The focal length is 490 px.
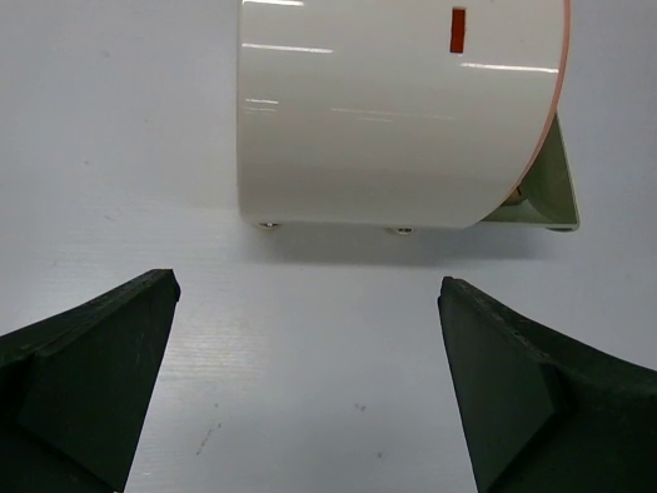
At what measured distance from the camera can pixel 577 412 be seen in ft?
0.24

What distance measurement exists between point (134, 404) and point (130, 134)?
1.247 feet

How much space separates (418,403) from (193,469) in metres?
0.19

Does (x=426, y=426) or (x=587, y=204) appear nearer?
(x=426, y=426)

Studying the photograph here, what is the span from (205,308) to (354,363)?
0.442 ft

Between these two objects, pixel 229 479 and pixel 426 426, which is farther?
pixel 426 426

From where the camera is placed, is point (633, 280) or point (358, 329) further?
point (633, 280)

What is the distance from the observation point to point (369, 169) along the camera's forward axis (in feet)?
0.91

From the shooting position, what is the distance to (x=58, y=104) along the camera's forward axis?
44.0 centimetres

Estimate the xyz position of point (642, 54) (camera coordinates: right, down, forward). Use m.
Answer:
(0.385, -0.235, 0.591)

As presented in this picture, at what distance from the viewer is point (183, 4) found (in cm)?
49.4

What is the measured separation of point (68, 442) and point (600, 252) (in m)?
0.53

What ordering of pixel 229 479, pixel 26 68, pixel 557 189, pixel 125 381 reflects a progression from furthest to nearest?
1. pixel 26 68
2. pixel 557 189
3. pixel 229 479
4. pixel 125 381

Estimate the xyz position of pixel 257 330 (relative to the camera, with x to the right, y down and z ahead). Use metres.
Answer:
(-0.060, 0.071, 0.417)

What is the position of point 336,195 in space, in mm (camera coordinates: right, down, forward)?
(5, -31, 298)

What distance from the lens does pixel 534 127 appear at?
10.37 inches

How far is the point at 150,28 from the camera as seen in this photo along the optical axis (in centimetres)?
47.9

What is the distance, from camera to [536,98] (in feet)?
0.84

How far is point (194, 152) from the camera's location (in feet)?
1.48

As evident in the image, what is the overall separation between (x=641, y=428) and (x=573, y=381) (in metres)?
0.01

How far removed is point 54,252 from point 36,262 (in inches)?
0.60

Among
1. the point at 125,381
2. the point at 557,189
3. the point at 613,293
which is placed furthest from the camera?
the point at 613,293

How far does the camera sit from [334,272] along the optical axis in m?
0.44
